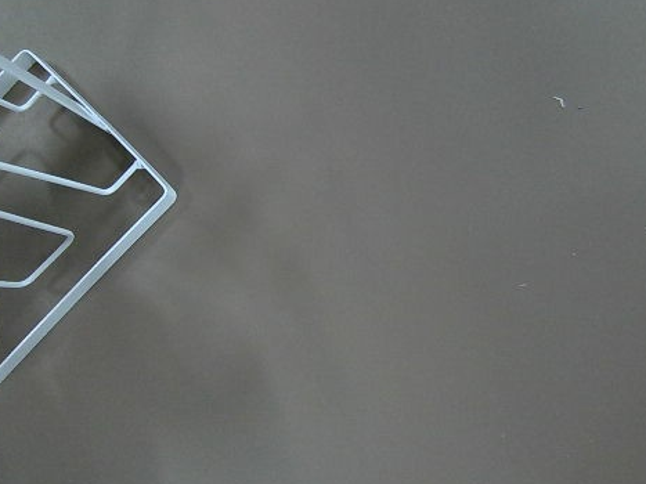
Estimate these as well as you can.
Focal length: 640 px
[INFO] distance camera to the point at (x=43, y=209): 0.391 m.
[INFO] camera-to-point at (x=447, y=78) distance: 0.362 m.
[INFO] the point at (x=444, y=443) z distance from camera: 0.337 m.
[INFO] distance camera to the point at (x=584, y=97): 0.348 m.
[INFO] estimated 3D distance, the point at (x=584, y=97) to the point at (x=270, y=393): 0.238 m.
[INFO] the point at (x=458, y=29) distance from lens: 0.365 m.
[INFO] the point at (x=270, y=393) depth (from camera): 0.356 m.
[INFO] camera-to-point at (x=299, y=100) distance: 0.375 m.
